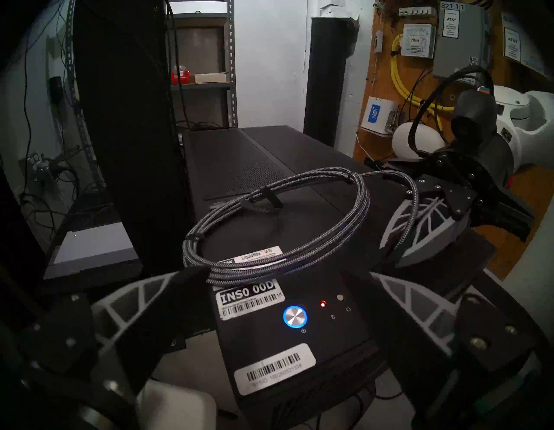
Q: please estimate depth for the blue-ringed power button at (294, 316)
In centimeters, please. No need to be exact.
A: 15 centimeters
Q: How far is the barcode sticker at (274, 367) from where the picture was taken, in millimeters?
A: 121 millimeters
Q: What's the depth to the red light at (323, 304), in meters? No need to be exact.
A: 0.16 meters
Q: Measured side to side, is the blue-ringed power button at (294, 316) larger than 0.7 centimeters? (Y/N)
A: Y
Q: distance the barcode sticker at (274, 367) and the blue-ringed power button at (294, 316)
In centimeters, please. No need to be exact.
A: 4 centimeters
